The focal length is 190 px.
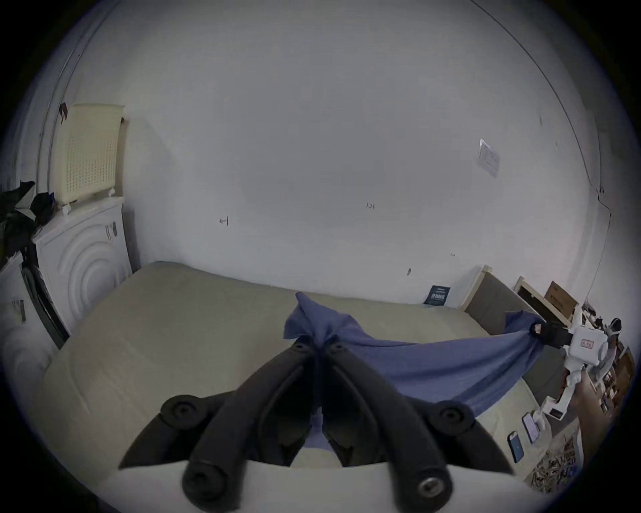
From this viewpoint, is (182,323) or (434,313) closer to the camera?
(182,323)

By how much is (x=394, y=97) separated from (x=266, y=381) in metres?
0.99

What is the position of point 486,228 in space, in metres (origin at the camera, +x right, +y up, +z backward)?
(1.040, 0.177, -0.884)

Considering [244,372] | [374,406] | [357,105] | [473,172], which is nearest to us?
[374,406]

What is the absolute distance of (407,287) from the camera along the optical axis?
39.09 inches

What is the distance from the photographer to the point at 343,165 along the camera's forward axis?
2.403 feet

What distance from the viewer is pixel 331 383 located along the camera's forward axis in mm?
84

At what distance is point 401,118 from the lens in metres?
0.65

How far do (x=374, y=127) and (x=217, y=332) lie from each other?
39.63 inches

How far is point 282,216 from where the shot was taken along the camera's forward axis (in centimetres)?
80.2

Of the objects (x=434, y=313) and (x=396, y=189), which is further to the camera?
(x=434, y=313)

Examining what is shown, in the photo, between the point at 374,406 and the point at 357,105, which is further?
the point at 357,105

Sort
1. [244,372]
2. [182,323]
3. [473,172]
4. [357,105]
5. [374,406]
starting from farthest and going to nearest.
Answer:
1. [473,172]
2. [357,105]
3. [182,323]
4. [244,372]
5. [374,406]

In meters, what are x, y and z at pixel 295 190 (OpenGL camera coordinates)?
(-0.106, 0.282, -0.761)

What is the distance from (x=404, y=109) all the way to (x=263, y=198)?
758mm

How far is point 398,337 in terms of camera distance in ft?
2.42

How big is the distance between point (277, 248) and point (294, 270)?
0.13m

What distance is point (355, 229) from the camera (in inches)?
33.33

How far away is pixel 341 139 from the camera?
0.68 metres

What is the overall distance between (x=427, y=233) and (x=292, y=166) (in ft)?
2.41

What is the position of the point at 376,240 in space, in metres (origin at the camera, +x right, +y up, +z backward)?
(0.261, 0.077, -0.874)

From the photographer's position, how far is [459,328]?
2.763 feet

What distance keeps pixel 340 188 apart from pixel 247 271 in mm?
587
